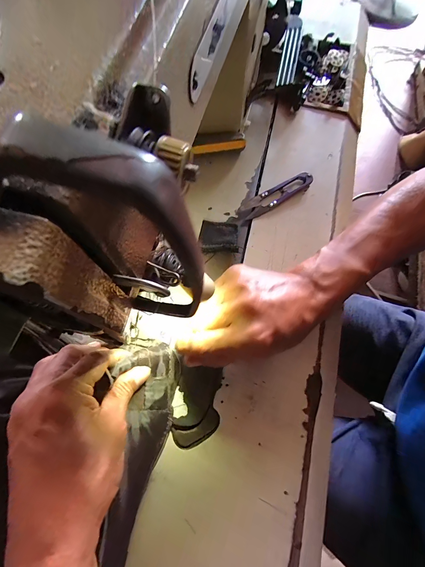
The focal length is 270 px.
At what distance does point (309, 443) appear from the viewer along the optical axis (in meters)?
0.24

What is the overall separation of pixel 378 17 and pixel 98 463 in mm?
2655

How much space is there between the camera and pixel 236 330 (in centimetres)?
19.3

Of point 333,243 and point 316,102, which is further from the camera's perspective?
point 316,102

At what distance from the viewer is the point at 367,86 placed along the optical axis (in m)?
1.40

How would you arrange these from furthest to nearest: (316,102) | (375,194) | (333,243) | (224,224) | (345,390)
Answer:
(375,194)
(345,390)
(316,102)
(224,224)
(333,243)

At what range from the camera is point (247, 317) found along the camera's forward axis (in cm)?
19.1

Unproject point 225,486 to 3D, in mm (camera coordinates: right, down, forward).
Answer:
(11, 171, 224)

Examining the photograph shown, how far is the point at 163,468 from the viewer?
0.742 ft

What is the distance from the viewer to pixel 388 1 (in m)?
1.65

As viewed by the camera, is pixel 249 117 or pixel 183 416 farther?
pixel 249 117

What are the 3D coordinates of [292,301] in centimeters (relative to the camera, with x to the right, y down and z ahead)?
(6.4, 1.4, 21.1)

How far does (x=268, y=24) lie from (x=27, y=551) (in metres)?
0.54

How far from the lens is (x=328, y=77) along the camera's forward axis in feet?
1.24

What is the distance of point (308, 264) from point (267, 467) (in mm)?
182

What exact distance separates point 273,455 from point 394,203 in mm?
256

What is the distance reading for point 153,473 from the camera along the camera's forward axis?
22.5 cm

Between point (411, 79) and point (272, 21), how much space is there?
178.8 centimetres

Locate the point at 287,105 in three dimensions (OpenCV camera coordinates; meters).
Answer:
(0.101, -0.242, 0.360)

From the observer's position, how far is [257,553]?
208 mm

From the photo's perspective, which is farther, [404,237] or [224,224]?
[224,224]

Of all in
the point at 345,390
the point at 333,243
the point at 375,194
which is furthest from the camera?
the point at 375,194

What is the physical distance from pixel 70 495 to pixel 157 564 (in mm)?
121
